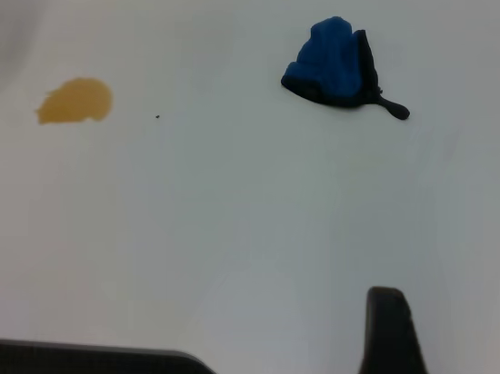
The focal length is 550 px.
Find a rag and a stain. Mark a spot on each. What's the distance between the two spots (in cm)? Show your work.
Rag: pixel (332, 64), depth ≈ 59.9 cm
Stain: pixel (76, 102), depth ≈ 61.0 cm
Difference in the image plane ≈ 28.2 cm
Depth difference = 61.0 - 59.9 = 1.1 cm
Total distance = √(difference in the image plane² + depth difference²) = √(28.2² + 1.1²) = 28.2 cm
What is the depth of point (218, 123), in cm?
58.9
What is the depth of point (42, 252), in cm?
51.4
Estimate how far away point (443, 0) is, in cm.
68.1
